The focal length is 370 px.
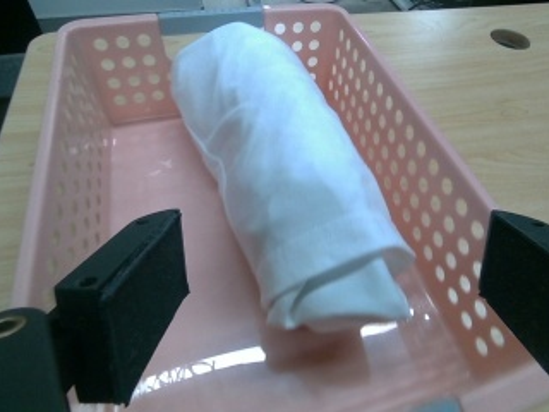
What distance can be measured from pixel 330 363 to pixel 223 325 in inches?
2.62

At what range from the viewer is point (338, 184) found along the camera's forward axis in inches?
7.10

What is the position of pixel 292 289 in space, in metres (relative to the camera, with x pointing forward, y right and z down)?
(0.175, 0.009, 0.039)

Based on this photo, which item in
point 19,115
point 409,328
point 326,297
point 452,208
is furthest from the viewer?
point 19,115

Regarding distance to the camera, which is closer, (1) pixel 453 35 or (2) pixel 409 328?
(2) pixel 409 328

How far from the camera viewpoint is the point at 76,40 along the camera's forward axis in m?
0.270

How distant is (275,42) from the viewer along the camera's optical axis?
0.264 meters

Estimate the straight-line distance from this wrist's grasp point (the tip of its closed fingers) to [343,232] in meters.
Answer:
0.063

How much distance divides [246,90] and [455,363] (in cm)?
20.6

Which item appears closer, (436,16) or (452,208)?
(452,208)

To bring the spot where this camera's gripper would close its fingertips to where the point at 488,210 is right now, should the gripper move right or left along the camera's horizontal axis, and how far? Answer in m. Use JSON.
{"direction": "right", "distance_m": 0.086}

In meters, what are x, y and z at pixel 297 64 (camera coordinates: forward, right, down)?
(0.249, 0.016, -0.095)

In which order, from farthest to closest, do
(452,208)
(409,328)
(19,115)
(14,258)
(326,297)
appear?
(19,115), (14,258), (409,328), (452,208), (326,297)

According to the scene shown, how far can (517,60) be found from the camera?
420mm

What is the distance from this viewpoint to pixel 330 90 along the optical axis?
337 millimetres

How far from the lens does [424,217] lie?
22.7 centimetres

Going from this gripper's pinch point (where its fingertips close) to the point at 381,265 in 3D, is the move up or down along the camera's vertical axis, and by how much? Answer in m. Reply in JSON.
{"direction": "down", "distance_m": 0.020}

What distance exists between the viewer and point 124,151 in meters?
0.308

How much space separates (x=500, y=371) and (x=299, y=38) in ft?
0.910

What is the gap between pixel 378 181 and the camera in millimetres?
276

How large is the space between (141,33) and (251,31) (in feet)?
0.268

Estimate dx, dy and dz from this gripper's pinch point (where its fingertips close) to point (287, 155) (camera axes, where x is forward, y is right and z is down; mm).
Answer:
(79, -11, -34)

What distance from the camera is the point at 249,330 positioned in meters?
0.225

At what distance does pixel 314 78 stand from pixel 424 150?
160mm

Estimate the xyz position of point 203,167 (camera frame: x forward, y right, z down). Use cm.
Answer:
(30.1, -5.6, -3.1)

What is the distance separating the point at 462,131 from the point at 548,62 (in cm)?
19.9

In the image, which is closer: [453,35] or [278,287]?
[278,287]
